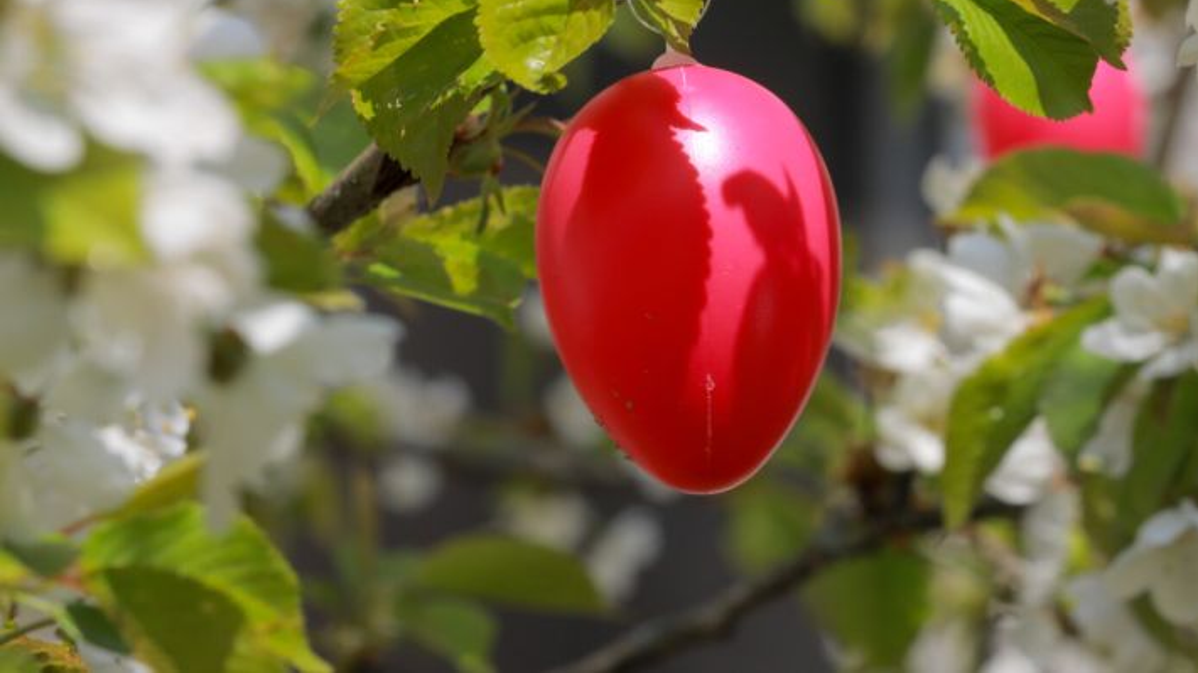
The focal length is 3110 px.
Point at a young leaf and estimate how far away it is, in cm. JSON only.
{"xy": [1003, 403], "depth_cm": 54.0}
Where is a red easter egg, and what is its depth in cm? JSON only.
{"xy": [689, 267], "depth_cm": 42.0}
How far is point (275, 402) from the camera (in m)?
0.375
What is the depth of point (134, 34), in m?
0.330
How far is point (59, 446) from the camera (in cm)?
42.5
